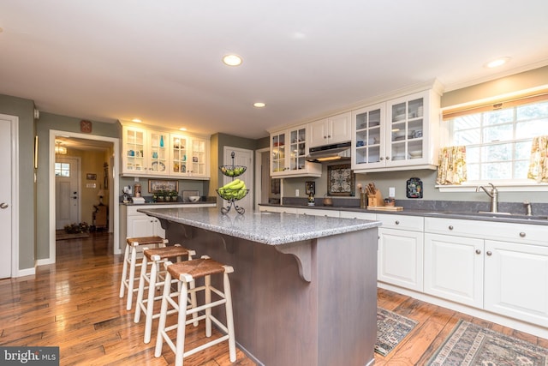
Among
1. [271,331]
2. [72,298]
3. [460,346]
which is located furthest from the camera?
[72,298]

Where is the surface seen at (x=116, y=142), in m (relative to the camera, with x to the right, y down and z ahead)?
(-2.77, -0.71, 4.54)

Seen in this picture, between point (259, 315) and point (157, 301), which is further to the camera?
point (157, 301)

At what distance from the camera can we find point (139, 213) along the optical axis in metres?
4.25

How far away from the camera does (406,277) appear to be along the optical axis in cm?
264

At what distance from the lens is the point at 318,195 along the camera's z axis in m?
4.27

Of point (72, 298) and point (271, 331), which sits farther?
point (72, 298)

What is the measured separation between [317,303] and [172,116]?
369 cm

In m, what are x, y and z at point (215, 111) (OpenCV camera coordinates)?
(-0.86, -1.05, 3.77)

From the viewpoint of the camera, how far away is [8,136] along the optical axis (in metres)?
3.20

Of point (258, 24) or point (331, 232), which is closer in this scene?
point (331, 232)

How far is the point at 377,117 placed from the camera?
3211mm

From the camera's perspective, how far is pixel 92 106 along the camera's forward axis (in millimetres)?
3590

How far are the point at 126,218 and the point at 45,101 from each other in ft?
6.28

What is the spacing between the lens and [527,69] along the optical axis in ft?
7.79

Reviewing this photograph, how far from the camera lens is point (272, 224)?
4.75ft

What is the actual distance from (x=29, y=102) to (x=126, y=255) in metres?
2.52

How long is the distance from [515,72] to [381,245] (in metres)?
2.09

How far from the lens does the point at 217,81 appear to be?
9.02 feet

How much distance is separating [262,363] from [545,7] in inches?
112

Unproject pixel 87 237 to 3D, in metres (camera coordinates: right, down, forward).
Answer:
(-4.24, 1.25, 5.88)

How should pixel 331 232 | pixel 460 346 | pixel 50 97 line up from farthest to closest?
pixel 50 97
pixel 460 346
pixel 331 232

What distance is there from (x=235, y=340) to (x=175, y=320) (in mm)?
650
